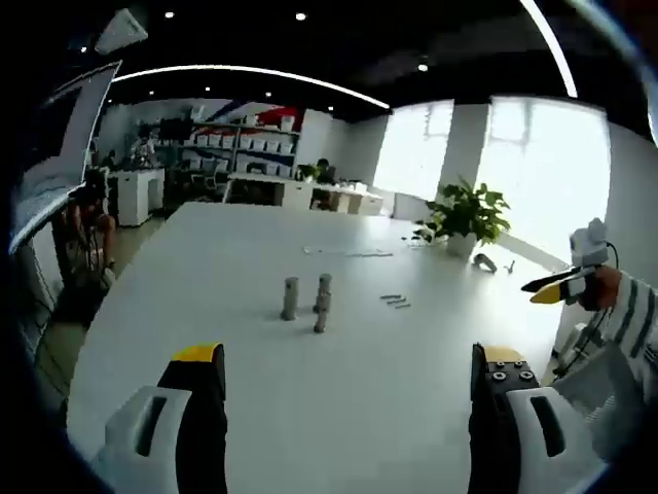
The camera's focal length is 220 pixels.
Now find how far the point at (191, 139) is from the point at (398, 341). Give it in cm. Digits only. 515.1
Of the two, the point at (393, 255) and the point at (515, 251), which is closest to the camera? point at (393, 255)
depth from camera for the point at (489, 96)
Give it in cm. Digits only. 172.4
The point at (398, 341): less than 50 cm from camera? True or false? true
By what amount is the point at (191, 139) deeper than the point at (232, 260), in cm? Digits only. 293.0
